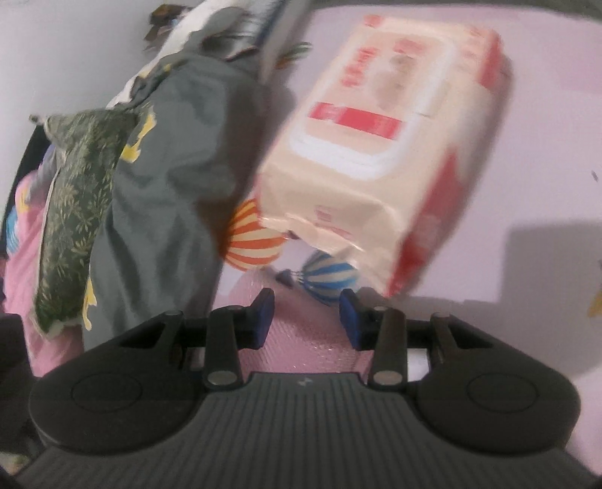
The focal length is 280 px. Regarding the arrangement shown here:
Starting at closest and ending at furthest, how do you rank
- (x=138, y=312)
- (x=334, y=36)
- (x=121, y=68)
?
(x=138, y=312)
(x=334, y=36)
(x=121, y=68)

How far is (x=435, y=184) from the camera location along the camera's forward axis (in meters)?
0.11

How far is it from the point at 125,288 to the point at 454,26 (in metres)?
0.31

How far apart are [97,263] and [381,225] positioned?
0.826 ft

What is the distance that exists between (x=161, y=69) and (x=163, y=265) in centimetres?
40.6

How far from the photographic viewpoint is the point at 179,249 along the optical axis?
204 millimetres

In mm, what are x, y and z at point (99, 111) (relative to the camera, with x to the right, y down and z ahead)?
(-416, -245, 411)

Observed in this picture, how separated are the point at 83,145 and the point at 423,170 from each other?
1.726 ft

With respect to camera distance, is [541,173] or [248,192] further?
[248,192]

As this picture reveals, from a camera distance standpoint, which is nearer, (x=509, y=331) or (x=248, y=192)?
(x=509, y=331)

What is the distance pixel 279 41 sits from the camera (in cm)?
24.2

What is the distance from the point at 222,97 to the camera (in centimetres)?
19.7

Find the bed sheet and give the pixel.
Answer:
(545, 158)

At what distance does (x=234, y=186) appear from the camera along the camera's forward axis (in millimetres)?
215

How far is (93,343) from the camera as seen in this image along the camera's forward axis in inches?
8.07

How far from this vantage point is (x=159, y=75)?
409 millimetres

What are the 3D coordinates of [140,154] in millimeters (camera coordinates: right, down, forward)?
(-160, -77, 230)

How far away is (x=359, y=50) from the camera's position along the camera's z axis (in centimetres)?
14.8
